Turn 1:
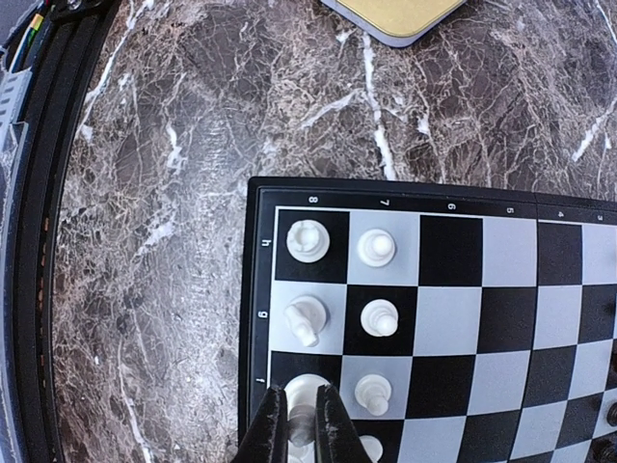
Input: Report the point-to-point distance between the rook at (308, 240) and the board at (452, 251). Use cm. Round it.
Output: 6
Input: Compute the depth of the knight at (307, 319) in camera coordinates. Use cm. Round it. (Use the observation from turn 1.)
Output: 13
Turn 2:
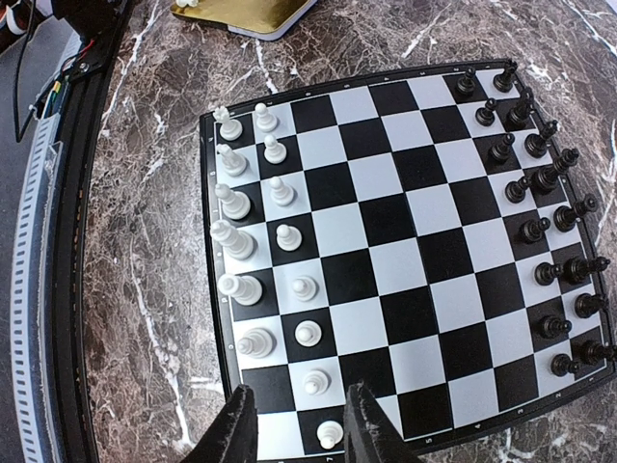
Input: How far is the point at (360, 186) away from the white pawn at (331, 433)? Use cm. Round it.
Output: 16
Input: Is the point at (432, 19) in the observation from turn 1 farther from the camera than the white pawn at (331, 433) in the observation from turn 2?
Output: nope
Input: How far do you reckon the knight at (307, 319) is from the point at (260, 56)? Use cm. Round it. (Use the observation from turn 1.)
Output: 15
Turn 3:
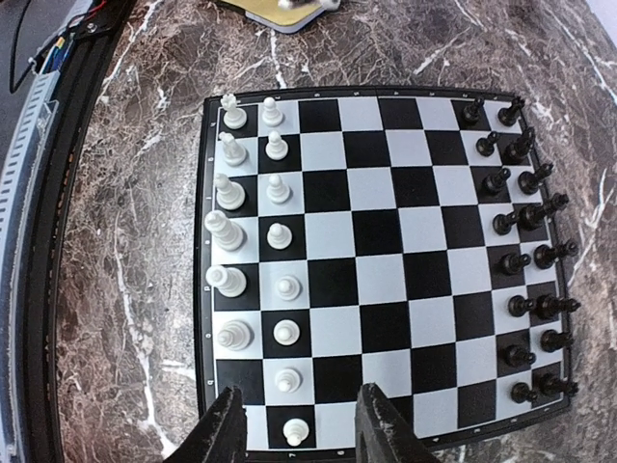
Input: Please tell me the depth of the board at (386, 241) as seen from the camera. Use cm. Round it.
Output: 22
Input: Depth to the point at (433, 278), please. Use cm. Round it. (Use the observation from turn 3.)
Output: 21
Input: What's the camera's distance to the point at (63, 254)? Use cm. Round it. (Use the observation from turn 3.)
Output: 24
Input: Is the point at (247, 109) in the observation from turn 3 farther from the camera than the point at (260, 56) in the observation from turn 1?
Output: yep
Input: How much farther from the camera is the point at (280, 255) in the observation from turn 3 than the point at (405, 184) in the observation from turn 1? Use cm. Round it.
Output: 7
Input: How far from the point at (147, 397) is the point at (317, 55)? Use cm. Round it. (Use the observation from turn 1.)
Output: 22
